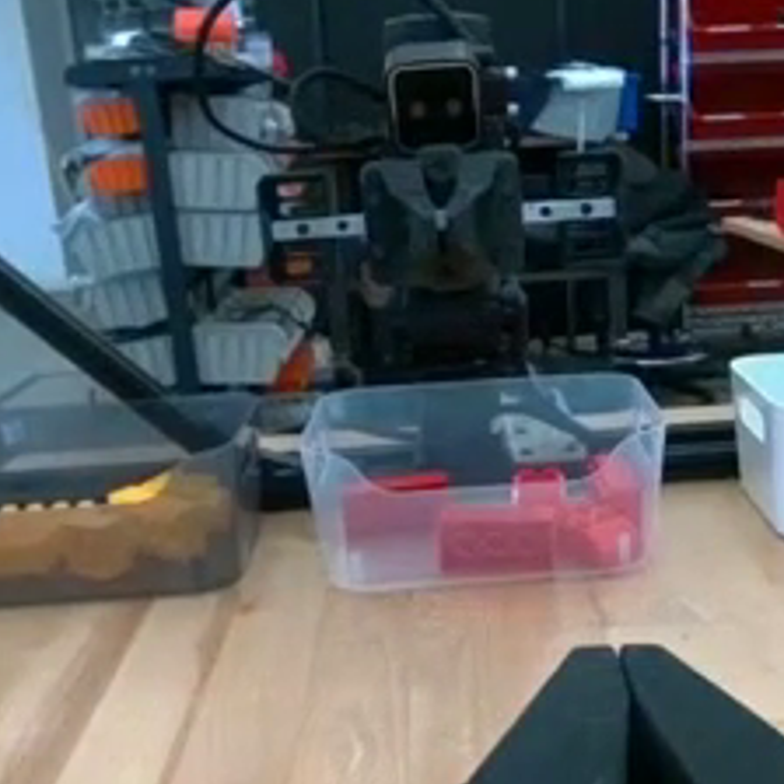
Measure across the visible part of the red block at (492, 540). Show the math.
Physical size ≈ 5.8 cm
Edge pixels: (439, 540), (554, 540)
Apparent size = 554 - 439 = 115 px
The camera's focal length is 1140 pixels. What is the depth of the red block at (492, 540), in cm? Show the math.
Depth = focal length · physical size / apparent size = 1140 · 5.8 / 115 = 57.5 cm
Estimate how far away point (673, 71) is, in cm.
379.7
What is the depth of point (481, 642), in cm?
52.4
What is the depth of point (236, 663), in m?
0.517
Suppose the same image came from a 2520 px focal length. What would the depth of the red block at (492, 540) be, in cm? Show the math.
Depth = focal length · physical size / apparent size = 2520 · 5.8 / 115 = 127.1 cm
